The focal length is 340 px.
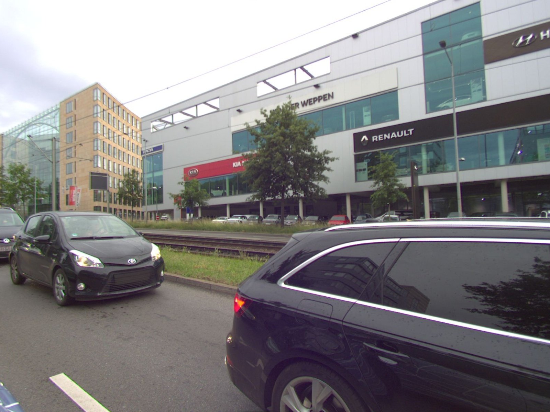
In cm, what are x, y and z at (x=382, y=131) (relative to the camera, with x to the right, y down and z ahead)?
(1080, -731, 3527)

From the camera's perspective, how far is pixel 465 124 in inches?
1221

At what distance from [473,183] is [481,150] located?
26.3 ft

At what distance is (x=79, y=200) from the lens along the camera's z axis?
66362 mm

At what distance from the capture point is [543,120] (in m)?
28.0

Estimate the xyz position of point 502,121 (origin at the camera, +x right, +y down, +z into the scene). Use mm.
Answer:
(18769, -6778, 29477)

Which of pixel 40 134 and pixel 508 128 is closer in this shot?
pixel 40 134

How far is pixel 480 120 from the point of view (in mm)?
30323

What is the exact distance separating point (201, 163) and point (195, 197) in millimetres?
14793

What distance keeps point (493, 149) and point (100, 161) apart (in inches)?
2681

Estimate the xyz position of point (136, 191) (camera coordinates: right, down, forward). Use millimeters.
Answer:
(-18666, -1906, 45071)

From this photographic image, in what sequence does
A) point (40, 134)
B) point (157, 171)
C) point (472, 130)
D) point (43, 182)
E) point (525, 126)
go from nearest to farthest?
1. point (40, 134)
2. point (525, 126)
3. point (472, 130)
4. point (157, 171)
5. point (43, 182)

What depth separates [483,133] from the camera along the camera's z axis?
3032 cm

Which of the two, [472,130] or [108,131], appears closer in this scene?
[472,130]

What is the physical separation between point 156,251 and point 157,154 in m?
55.3

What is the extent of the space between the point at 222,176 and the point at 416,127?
26025mm

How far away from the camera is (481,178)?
99.6ft

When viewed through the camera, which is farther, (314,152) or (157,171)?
(157,171)

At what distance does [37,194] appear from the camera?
6484cm

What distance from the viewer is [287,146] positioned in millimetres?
28530

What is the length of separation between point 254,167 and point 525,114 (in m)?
22.1

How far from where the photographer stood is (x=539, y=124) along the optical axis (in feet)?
92.4

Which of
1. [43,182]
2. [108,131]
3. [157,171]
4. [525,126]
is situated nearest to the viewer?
[525,126]
